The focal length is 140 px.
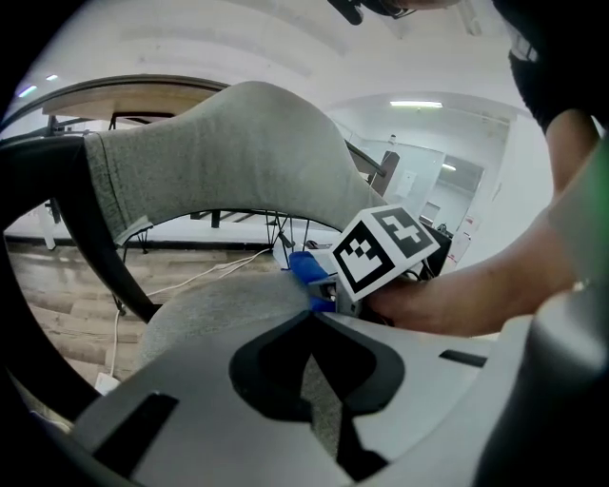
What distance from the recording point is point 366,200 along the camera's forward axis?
31.8 centimetres

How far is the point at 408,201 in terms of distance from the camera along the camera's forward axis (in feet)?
9.21

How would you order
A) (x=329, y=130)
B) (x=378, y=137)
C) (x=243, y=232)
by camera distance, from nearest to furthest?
1. (x=329, y=130)
2. (x=243, y=232)
3. (x=378, y=137)

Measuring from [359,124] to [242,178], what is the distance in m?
4.52

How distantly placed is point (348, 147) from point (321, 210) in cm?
109.5

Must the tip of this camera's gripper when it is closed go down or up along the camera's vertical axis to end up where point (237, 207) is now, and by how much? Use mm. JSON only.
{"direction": "up", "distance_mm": 121}

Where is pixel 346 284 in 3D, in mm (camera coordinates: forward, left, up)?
(139, -40, -43)

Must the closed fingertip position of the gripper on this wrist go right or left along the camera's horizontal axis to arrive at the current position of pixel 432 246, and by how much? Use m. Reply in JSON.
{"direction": "right", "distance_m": 0.113}

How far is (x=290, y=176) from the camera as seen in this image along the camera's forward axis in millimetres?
292

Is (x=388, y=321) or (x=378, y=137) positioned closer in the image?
(x=388, y=321)

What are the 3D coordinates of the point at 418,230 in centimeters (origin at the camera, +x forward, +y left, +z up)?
(12.3, -11.2, 1.2)

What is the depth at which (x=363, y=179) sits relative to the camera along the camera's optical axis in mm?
322

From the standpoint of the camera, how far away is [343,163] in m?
0.31

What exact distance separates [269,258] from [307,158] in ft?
2.79

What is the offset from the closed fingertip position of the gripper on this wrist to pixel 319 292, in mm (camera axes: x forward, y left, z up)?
(104, -11, -24)

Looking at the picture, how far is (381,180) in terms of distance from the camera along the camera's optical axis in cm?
155.1

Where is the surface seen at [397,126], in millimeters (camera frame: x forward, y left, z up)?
(2624, -2239, 2880)

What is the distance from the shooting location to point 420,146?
2426mm

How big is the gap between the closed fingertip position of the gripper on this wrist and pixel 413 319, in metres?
0.10

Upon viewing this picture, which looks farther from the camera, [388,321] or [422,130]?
[422,130]

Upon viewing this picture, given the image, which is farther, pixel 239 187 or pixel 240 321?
pixel 239 187

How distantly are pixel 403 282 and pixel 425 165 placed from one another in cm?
383.9

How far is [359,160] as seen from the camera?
1.25 meters

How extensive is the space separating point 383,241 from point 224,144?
0.26 metres

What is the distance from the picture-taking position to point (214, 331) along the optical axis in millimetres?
137

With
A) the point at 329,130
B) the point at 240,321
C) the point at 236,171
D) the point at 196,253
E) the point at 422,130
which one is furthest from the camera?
the point at 422,130

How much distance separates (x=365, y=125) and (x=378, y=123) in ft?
1.13
